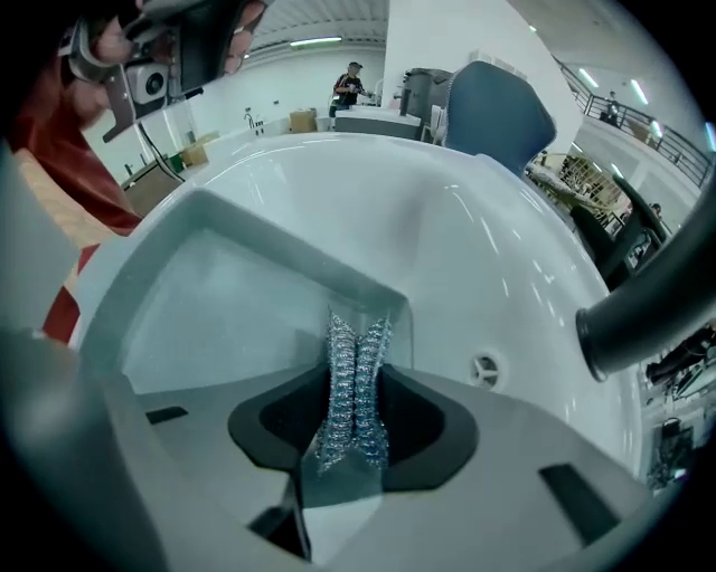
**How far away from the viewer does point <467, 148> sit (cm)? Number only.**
49.7

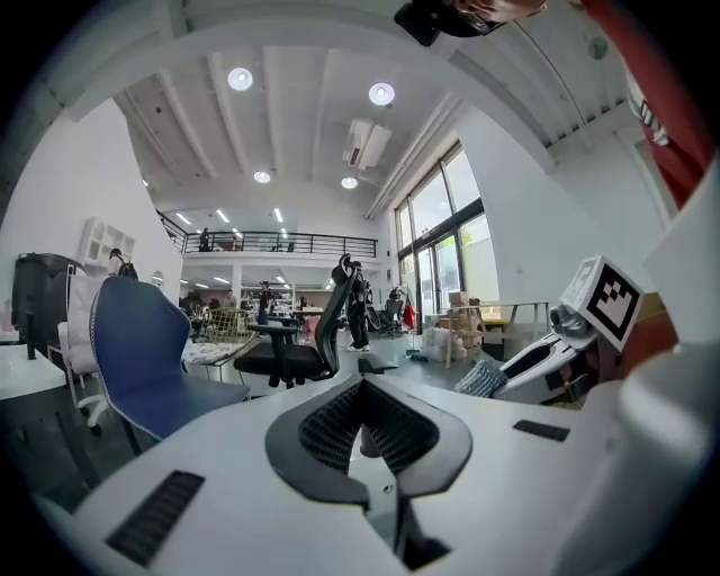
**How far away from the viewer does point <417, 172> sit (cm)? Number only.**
404.6

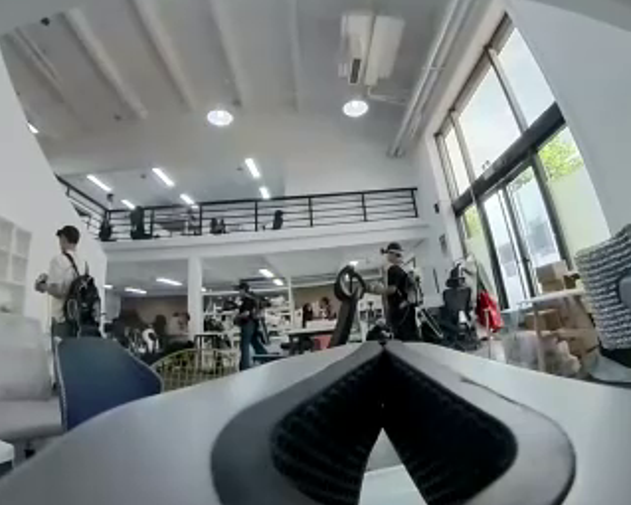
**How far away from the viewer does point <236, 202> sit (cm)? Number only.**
706.9

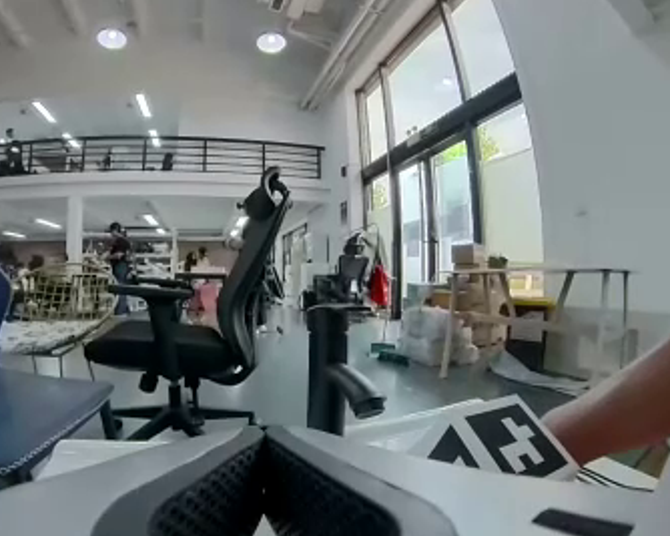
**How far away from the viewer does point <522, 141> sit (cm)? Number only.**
304.2

